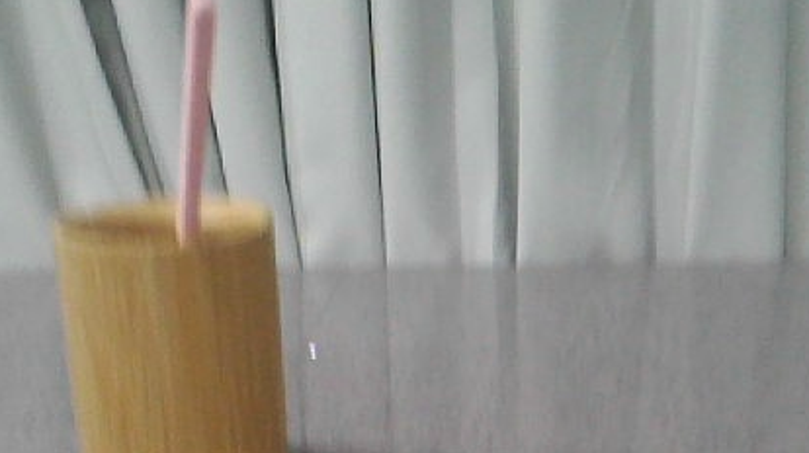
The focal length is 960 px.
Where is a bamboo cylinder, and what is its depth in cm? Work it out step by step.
Position in the image: (170, 327)
Opposite edges: (75, 398), (282, 379)
Span in pixels = sqrt((282 - 75)^2 + (398 - 379)^2) = 208 px
Real span ≈ 7.6 cm
Depth = focal length * real span / span in pixels = 960 * 7.6 / 208 = 35.1 cm
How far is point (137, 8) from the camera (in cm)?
73.6
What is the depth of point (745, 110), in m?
0.727
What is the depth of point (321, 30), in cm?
73.7
